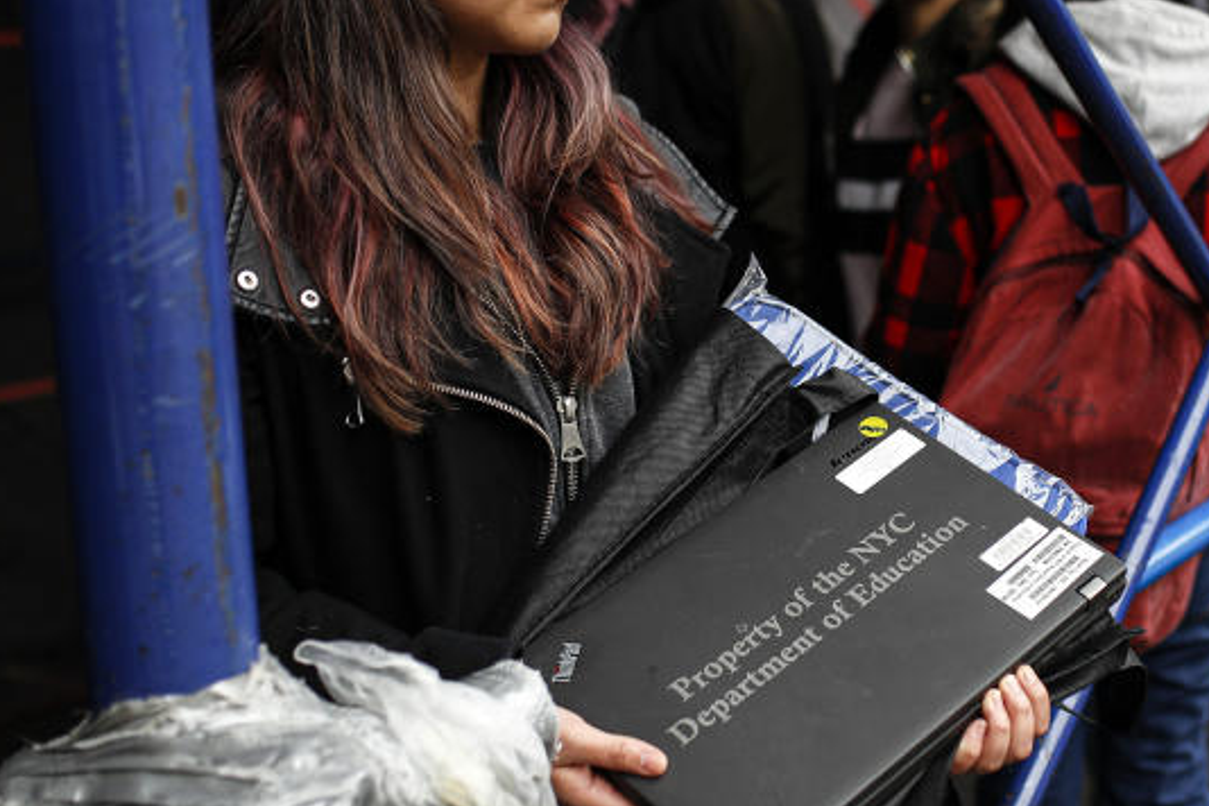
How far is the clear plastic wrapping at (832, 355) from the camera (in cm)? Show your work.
Edges: (735, 292), (1081, 532)
Real size ≈ 37.9 cm
Size in the image = sqrt((1081 - 735)^2 + (532 - 292)^2) = 421 px
Focal length ≈ 1860 px
Depth = focal length * real size / size in the image = 1860 * 37.9 / 421 = 167.4 cm
